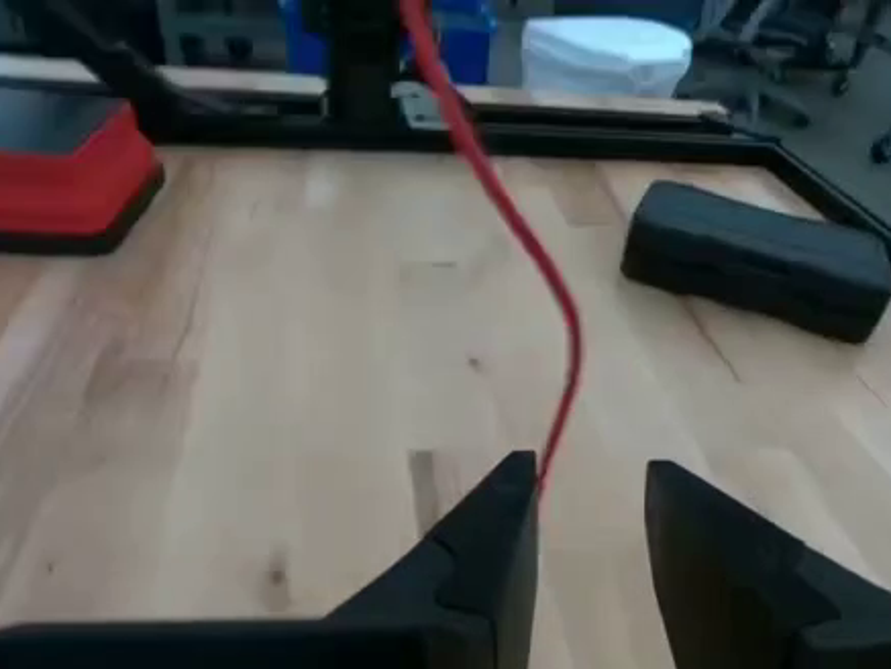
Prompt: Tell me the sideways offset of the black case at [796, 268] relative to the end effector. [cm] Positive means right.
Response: +14.2

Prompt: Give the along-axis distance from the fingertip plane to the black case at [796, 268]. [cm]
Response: 28.5

